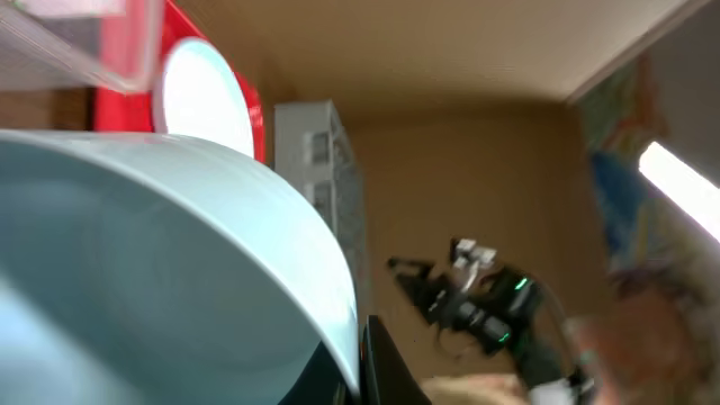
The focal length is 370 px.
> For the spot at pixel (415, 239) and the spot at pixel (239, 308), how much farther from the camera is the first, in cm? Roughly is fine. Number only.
100
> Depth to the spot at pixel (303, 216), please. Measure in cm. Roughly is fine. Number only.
9
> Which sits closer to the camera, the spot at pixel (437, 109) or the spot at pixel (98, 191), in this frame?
spot at pixel (98, 191)
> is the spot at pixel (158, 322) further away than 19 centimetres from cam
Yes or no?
no
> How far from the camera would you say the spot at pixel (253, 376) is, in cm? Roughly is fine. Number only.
13
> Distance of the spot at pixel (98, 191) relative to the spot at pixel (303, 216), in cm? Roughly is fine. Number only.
6
